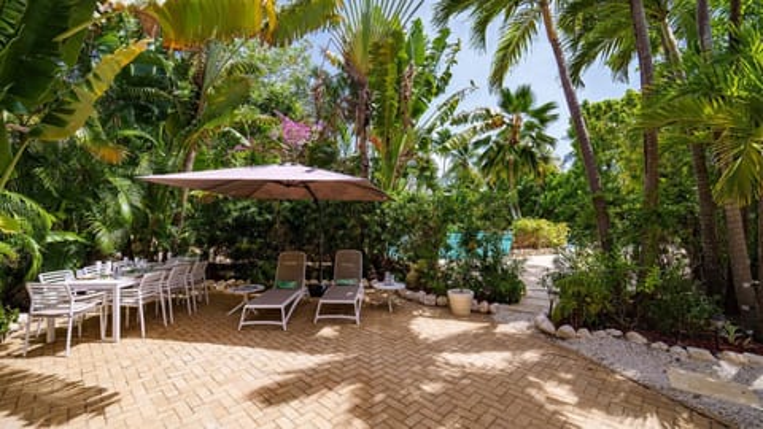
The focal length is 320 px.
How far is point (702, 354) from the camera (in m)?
4.33
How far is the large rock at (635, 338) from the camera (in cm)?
483.8
